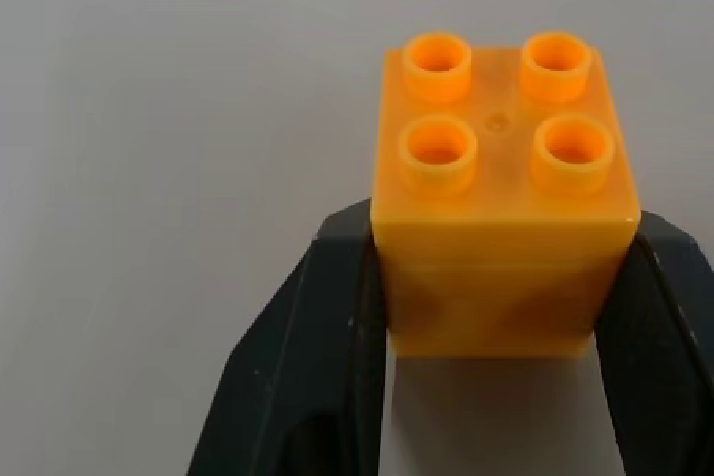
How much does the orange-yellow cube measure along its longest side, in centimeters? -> 4 centimetres.
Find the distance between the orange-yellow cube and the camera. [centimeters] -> 7 centimetres.
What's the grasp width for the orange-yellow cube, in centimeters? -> 3 centimetres.
